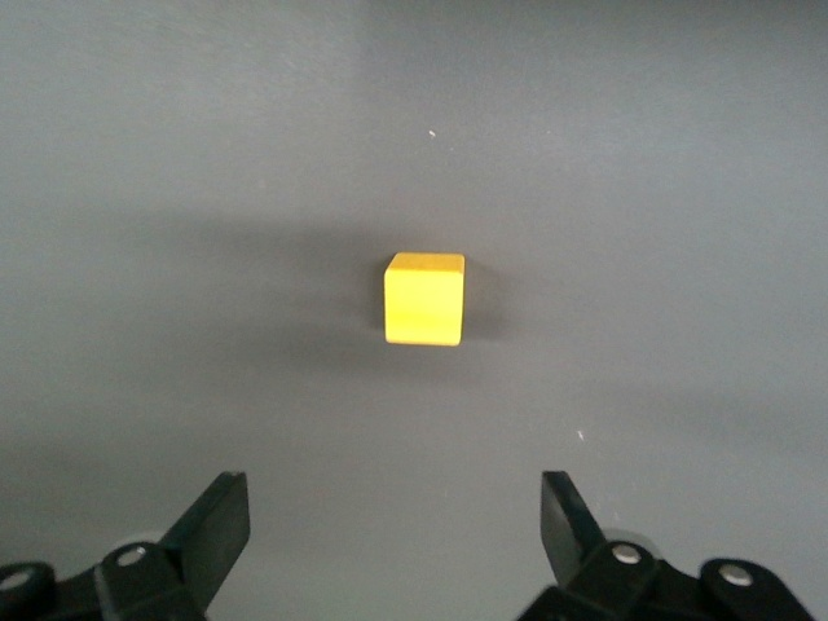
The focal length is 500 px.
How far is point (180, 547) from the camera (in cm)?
11.4
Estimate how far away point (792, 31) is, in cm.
29.3
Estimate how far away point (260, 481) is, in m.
0.445
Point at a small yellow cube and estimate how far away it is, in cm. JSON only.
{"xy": [423, 281], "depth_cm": 30.9}
